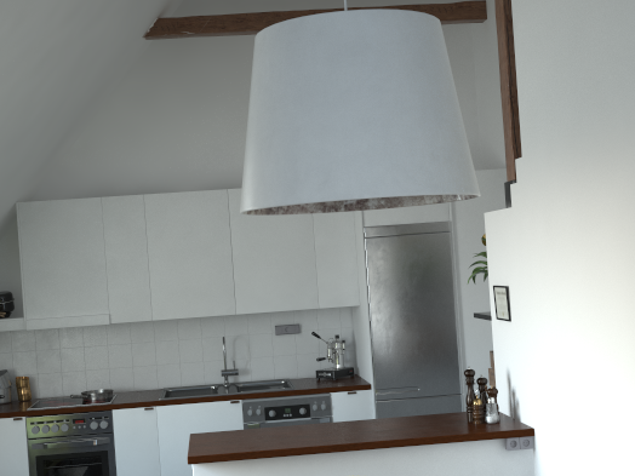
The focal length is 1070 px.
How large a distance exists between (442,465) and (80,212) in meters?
3.55

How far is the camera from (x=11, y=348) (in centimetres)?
797

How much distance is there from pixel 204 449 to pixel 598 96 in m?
2.50

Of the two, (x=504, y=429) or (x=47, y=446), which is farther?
(x=47, y=446)

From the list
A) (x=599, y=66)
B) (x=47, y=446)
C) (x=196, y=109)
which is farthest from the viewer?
(x=196, y=109)

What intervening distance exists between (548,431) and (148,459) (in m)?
3.28

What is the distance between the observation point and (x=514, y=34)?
5.15 m

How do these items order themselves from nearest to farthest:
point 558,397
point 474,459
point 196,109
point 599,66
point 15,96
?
1. point 599,66
2. point 558,397
3. point 474,459
4. point 15,96
5. point 196,109

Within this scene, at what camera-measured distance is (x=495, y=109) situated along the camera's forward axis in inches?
311

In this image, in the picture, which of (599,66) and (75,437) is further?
(75,437)

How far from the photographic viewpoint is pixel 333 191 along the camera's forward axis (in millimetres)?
2808

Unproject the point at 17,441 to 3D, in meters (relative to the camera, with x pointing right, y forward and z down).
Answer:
(-2.04, 7.24, 1.39)

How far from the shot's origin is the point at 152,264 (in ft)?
25.1

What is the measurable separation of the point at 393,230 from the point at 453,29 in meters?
1.87

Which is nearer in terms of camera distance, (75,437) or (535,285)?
(535,285)

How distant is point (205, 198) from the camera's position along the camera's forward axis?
770 centimetres

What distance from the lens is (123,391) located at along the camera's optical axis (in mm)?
8051

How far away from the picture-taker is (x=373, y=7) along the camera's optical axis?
7884 mm

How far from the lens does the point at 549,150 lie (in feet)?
15.6

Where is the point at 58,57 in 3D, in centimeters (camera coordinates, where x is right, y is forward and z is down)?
(-144, 599, -101)

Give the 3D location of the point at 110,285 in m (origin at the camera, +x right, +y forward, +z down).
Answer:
(-1.47, 7.61, 0.34)

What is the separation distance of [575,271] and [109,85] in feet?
14.4

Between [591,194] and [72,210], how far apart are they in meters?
4.37
